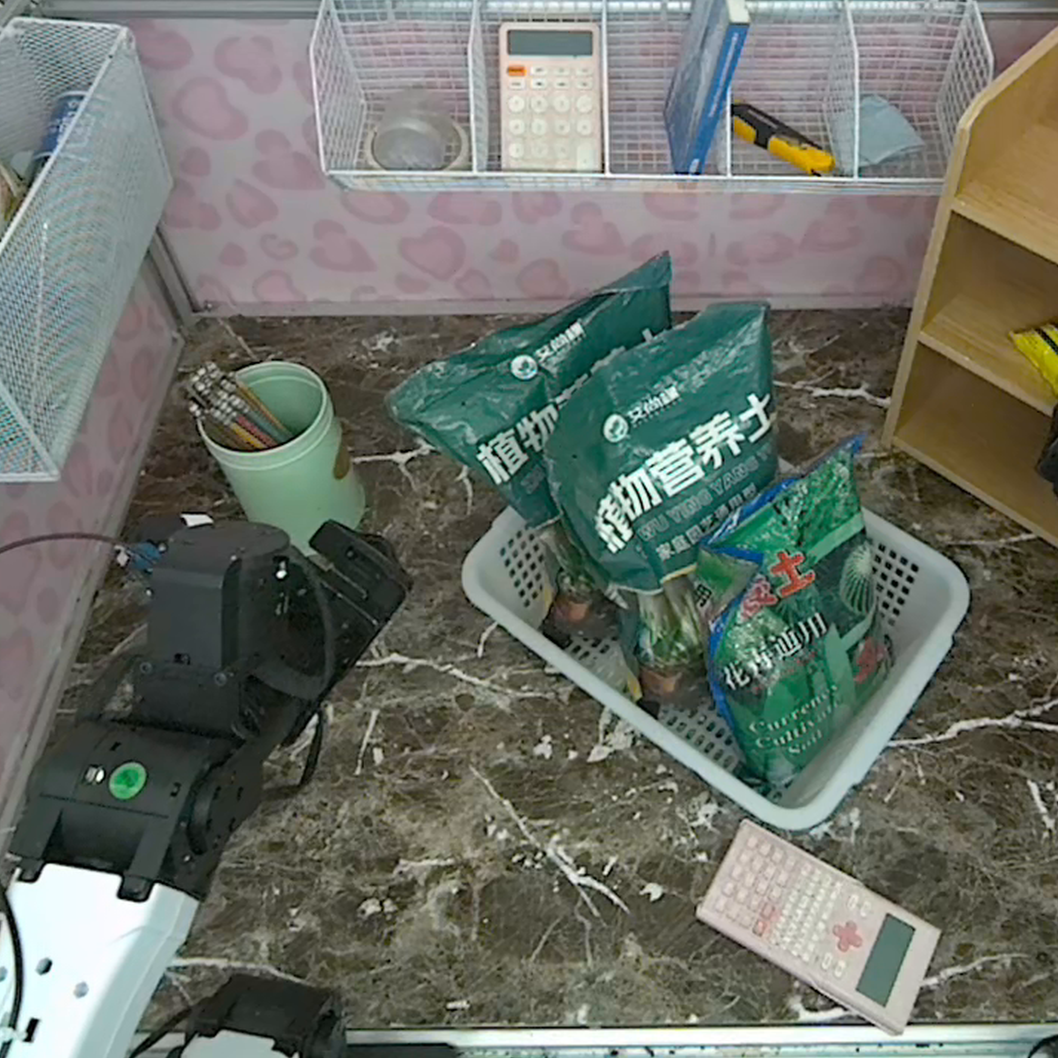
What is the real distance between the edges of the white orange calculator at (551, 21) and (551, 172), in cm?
12.9
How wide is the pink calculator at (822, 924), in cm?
8.0
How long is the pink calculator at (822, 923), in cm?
16.3
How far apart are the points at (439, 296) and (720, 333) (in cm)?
56.5
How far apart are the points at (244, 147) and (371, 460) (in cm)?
34.0
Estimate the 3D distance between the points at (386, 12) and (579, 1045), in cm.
82.4
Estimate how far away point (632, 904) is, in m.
0.837
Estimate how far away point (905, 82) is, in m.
1.019
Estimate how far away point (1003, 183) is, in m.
0.866
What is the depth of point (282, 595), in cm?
55.8
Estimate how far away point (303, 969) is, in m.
0.811
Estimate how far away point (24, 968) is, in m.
0.438
